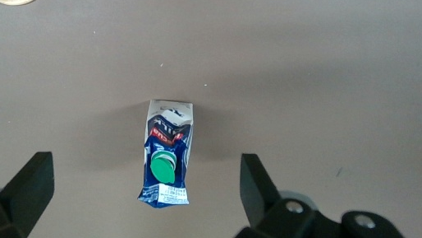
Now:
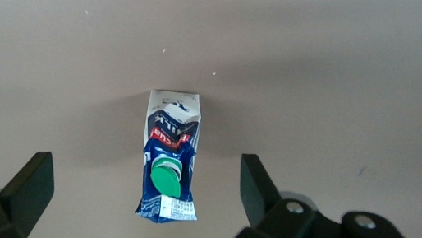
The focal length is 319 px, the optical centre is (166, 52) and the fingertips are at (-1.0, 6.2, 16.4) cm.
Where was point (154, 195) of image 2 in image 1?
[153, 183]
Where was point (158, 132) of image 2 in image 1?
[157, 131]
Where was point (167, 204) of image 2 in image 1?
[164, 191]
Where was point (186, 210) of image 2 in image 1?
[180, 195]
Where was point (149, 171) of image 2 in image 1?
[148, 163]
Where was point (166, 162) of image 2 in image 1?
[163, 155]
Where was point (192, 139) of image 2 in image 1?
[185, 139]
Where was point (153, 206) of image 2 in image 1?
[153, 193]
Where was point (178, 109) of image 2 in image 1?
[174, 115]
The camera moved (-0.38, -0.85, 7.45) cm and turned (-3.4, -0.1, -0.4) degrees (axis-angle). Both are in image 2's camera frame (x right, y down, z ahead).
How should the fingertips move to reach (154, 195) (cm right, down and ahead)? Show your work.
In image 1: (153, 183)
Lens distortion: small
With the camera's turn undone = (153, 183) rotated by (3.4, 0.1, 0.4) degrees = (153, 161)
Shift in y = 161 - 195 = -34 px
Pixels from centre = 161 - 52 = 109 px
Depth = (focal length * move down - pixels from centre * move ahead) / shift = (319 * (-0.85) - 109 * 7.45) / (-34) = (-271.15 - 812.05) / (-34) = -1083.2 / (-34) = 31.9 cm
Right of the camera = (x - centre x) * depth / focal length = (154 - 166) * 31.9 / 319 = -1.2 cm
Down from the camera = (y - centre y) * depth / focal length = (195 - 52) * 31.9 / 319 = 14.3 cm
From the fingertips = (right, down, depth) - fingertips = (-1.2, 14.3, 31.9) - (-1.0, 6.2, 16.4) = (-0.2, 8.1, 15.5) cm
Between the fingers? no
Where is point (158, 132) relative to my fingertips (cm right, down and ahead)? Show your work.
In image 1: (157, 131)
Lens distortion: small
With the camera's turn undone = (157, 131) rotated by (3.4, 0.1, 0.4) degrees = (157, 111)
Shift in y = 111 - 132 = -21 px
Pixels from centre = 111 - 52 = 59 px
Depth = (focal length * move down - pixels from centre * move ahead) / shift = (319 * (-0.85) - 59 * 7.45) / (-21) = (-271.15 - 439.55) / (-21) = -710.7 / (-21) = 33.8 cm
Right of the camera = (x - centre x) * depth / focal length = (158 - 166) * 33.8 / 319 = -0.8 cm
Down from the camera = (y - centre y) * depth / focal length = (132 - 52) * 33.8 / 319 = 8.5 cm
From the fingertips = (right, down, depth) - fingertips = (-0.8, 8.5, 33.8) - (-1.0, 6.2, 16.4) = (0.2, 2.3, 17.4) cm
Between the fingers? no
